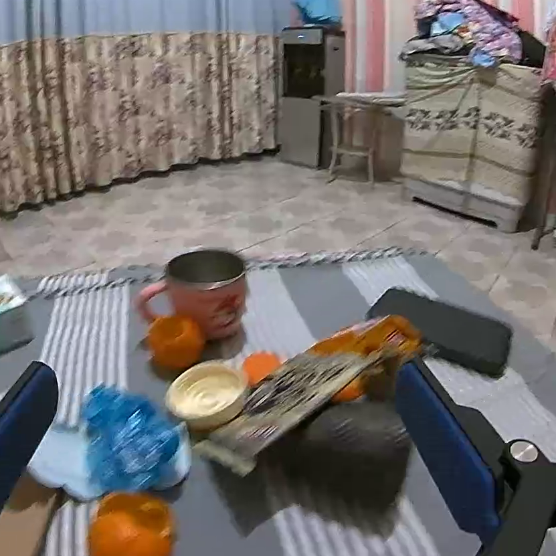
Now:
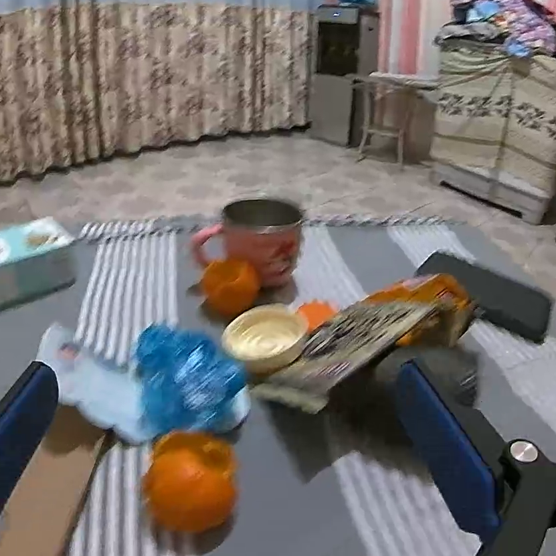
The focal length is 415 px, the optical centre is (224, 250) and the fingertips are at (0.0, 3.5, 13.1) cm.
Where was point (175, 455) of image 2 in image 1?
[114, 517]
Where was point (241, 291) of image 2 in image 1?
[186, 347]
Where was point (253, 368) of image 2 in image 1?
[196, 425]
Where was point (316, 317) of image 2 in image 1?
[259, 371]
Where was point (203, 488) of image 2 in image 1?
[138, 547]
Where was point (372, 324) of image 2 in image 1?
[309, 380]
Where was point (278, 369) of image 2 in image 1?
[219, 426]
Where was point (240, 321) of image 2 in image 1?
[184, 378]
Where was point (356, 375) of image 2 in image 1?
[285, 438]
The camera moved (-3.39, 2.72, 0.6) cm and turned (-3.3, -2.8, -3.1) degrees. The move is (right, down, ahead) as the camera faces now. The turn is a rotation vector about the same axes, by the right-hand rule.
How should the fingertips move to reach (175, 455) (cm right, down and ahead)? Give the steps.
In image 1: (114, 517)
Lens distortion: too large to triangulate
Estimated depth ≈ 18.8 cm
Right of the camera ≈ -2.4 cm
Down from the camera ≈ 10.3 cm
From the fingertips = (right, down, depth) - fingertips = (-2.4, 10.3, 18.8) - (0.0, 3.5, 13.1) = (-2.4, 6.8, 5.7) cm
Between the fingers? no
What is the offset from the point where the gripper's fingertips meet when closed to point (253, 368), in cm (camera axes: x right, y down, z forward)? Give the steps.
In image 1: (196, 425)
Lens distortion: too large to triangulate
Estimated depth ≈ 28.7 cm
Right of the camera ≈ 2.1 cm
Down from the camera ≈ 8.4 cm
From the fingertips = (right, down, depth) - fingertips = (2.1, 8.4, 28.7) - (0.0, 3.5, 13.1) = (2.1, 4.9, 15.6) cm
Between the fingers? no
